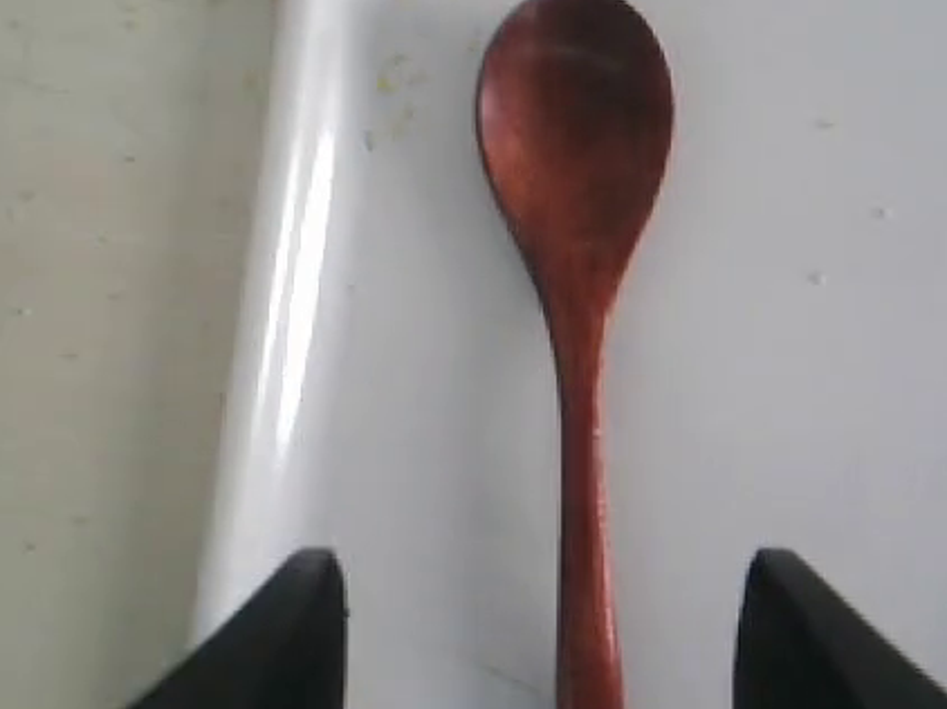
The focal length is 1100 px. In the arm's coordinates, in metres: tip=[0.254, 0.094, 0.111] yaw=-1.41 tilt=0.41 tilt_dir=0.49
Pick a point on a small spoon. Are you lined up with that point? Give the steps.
Small spoon: at (584, 416)
Going straight down, the gripper lands at: (616, 507)
Error right in the picture ≈ -0.007 m
Error up in the picture ≈ 0.019 m
Picture right, in the arm's axes = (cos(yaw), sin(yaw)) = (cos(-1.41), sin(-1.41)) = (0.160, -0.987)
Picture up, in the arm's axes = (-sin(yaw), cos(yaw)) = (0.987, 0.160)
Move = error right × picture right + error up × picture up = -0.007 × (0.160, -0.987) + 0.019 × (0.987, 0.160) = (0.018, 0.010) m
Goal = tip + move = (0.254, 0.094) + (0.018, 0.010) = (0.272, 0.104) m
Distance to move = √(0.018² + 0.010²) = 0.021 m
Lined up (within 0.02 m)? 0.021 ≥ 0.02, so no
